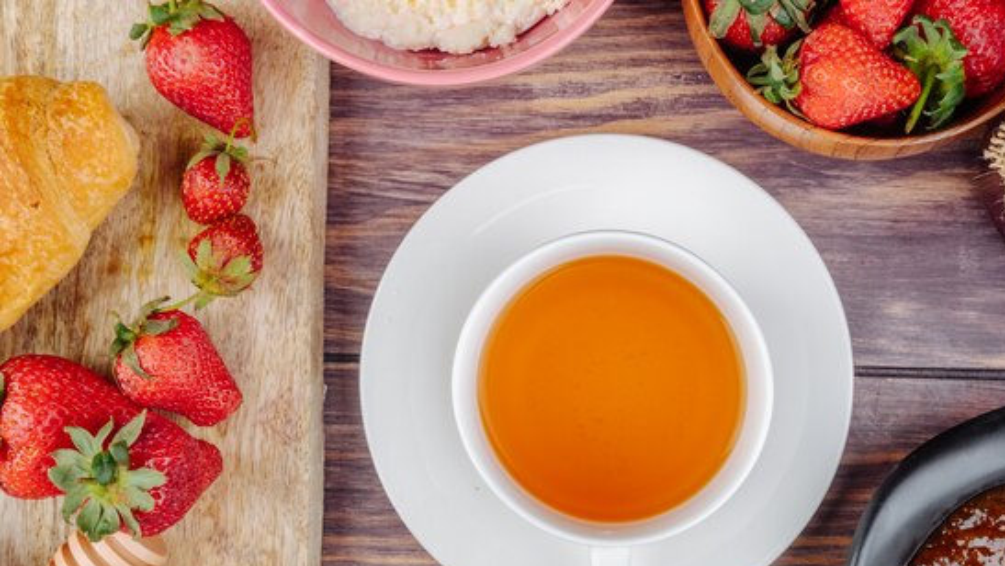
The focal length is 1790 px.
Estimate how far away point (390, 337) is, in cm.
55.1
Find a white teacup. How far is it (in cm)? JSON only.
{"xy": [610, 533], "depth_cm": 53.6}
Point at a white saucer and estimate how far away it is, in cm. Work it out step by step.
Location: (548, 215)
Edge pixels: (364, 410), (846, 326)
Apparent span = √((846 - 364)² + (410 - 326)²) = 489 px
Real span ≈ 15.1 cm
Distance from the camera = focal length × real span / apparent span = 1790 × 15.1 / 489 = 55.3 cm
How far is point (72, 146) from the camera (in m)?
0.528
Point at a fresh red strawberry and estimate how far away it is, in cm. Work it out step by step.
Location: (133, 476)
Edge pixels: (59, 489), (223, 460)
Apparent span = √((223 - 59)² + (489 - 460)²) = 167 px
Real span ≈ 4.9 cm
Distance from the camera = focal length × real span / apparent span = 1790 × 4.9 / 167 = 52.5 cm
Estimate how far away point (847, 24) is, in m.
0.528
